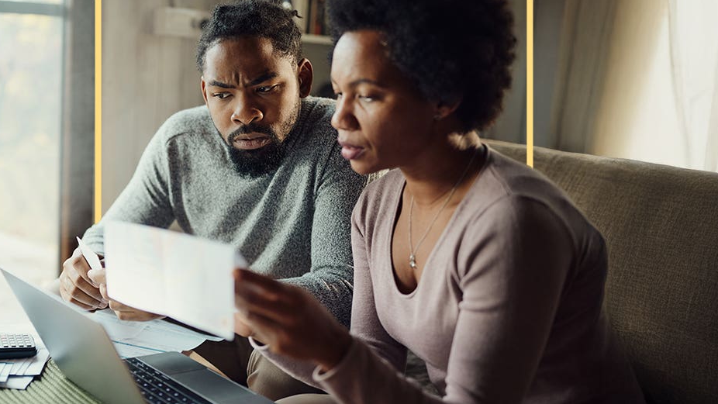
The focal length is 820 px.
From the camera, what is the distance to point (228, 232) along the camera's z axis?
169cm

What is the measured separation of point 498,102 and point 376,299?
34 cm

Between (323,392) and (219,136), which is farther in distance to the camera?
(219,136)

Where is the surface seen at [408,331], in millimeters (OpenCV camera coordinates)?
(67, 178, 1130)

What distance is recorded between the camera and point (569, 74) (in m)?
2.52

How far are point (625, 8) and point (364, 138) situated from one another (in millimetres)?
1519

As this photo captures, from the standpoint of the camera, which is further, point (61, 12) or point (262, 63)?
point (61, 12)

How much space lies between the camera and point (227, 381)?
1173 millimetres

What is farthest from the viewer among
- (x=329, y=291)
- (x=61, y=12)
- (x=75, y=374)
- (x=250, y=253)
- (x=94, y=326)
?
(x=61, y=12)

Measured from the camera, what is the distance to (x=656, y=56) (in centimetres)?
220

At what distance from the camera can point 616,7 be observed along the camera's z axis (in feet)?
7.68

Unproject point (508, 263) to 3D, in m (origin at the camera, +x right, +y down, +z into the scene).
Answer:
(0.17, 0.07, 0.93)

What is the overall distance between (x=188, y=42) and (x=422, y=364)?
5.07ft

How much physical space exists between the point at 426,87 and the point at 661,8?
1.42 meters

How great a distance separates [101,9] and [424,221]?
1.82m

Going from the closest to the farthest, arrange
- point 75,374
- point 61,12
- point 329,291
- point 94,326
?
point 94,326 → point 75,374 → point 329,291 → point 61,12

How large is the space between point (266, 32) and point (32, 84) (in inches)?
48.1

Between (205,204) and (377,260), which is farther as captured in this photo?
(205,204)

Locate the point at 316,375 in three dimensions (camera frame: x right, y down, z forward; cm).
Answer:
(-5, 19, 91)

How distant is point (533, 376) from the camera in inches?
37.0

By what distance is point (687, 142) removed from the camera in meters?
2.10

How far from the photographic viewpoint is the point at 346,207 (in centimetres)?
151

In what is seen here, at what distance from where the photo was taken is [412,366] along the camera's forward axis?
168 cm
